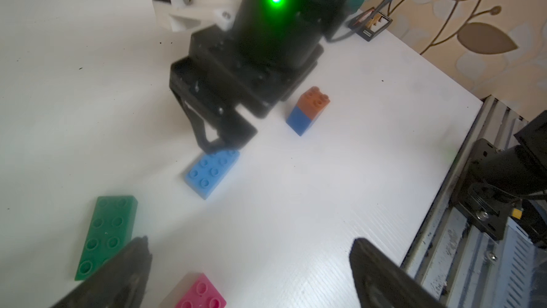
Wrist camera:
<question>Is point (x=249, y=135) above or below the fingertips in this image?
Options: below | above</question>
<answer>above</answer>
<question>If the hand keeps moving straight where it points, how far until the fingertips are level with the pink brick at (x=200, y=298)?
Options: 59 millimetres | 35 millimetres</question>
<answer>35 millimetres</answer>
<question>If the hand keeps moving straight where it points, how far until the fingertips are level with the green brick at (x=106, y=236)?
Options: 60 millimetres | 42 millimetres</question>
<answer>60 millimetres</answer>
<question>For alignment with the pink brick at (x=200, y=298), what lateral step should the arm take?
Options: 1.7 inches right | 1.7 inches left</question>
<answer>1.7 inches left</answer>
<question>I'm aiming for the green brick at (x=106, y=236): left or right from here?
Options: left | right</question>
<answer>left</answer>
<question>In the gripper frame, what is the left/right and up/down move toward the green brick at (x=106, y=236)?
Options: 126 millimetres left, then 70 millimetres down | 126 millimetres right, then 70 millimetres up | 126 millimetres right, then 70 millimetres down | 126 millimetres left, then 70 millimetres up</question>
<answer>126 millimetres left, then 70 millimetres down</answer>
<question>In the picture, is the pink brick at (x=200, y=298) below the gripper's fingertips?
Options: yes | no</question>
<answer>yes</answer>
